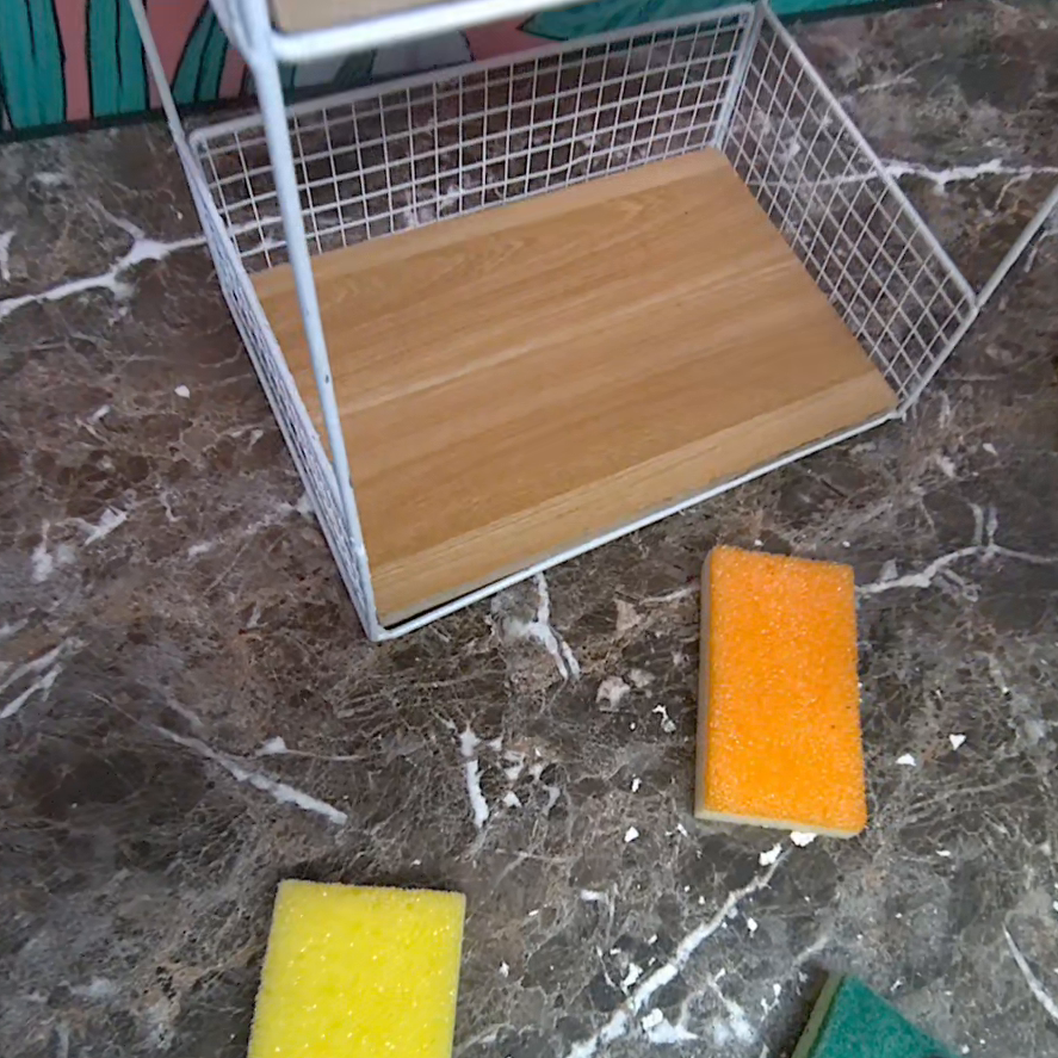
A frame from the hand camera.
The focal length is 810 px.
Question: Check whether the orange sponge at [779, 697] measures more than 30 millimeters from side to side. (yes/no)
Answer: yes

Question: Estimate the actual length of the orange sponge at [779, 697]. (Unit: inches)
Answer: 4.6 inches.

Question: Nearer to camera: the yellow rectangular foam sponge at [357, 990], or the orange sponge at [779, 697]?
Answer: The yellow rectangular foam sponge, it seems.

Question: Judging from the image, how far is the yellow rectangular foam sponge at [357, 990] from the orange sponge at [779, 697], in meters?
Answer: About 0.201 meters apart.

